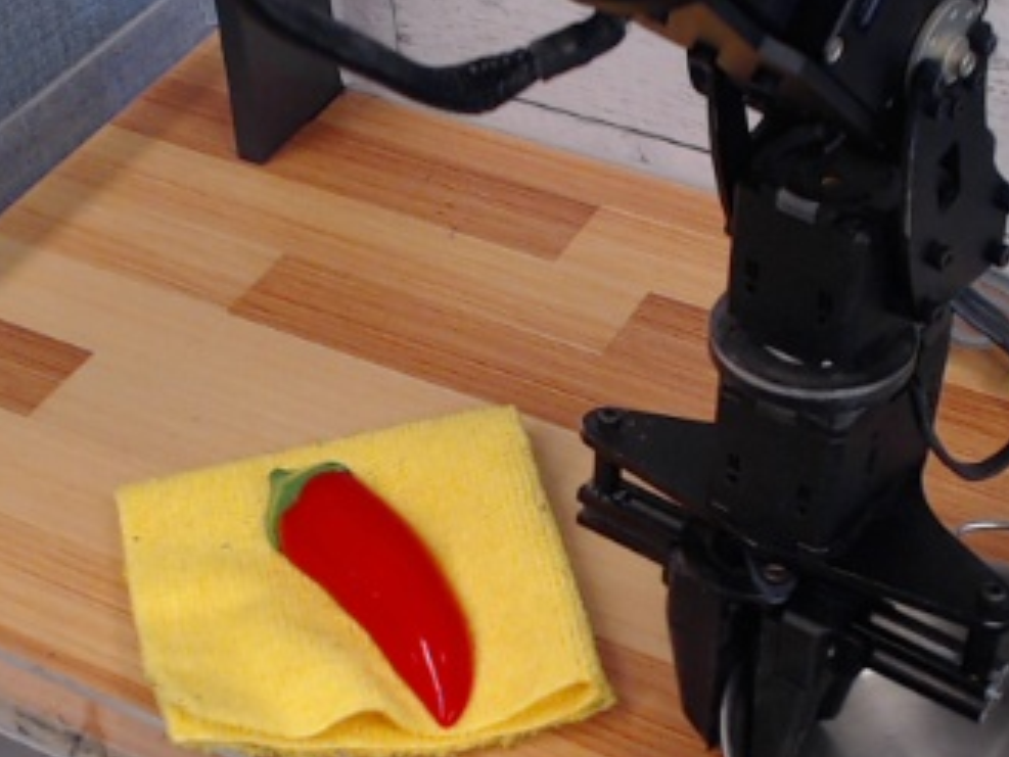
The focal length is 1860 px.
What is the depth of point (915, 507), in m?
0.39
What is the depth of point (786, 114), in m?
0.35
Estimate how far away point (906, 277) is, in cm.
33.1
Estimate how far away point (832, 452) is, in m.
0.35
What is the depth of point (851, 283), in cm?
33.1
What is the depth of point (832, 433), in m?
0.35
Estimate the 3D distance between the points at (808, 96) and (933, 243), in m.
0.05
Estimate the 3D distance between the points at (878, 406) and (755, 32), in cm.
10.9
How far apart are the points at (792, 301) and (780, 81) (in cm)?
6.0
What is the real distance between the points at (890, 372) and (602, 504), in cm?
9.0
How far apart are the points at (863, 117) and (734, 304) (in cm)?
6.4
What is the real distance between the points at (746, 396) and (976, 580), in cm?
5.9
